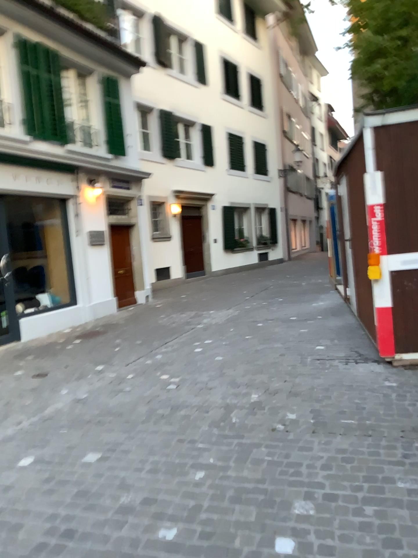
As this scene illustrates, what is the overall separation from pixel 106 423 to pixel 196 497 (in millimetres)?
1442

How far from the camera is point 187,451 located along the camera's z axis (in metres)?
3.12

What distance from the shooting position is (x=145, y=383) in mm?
4719

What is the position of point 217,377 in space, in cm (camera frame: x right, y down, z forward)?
(10, 106, 471)

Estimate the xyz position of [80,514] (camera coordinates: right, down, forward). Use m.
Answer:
(-0.69, 1.31, 2.51)

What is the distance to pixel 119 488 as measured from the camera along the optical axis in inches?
108

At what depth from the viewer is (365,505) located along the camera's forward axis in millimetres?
2293

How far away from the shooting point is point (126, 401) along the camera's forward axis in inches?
167

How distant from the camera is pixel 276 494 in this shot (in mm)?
2484

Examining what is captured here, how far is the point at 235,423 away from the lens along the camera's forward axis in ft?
11.5

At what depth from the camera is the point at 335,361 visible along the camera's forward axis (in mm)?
4770

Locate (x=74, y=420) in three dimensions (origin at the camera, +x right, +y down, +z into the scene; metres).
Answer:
(-1.13, 1.25, 3.91)

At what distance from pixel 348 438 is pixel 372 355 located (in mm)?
1968

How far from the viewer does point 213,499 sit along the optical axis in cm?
251

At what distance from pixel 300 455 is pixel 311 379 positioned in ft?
4.89
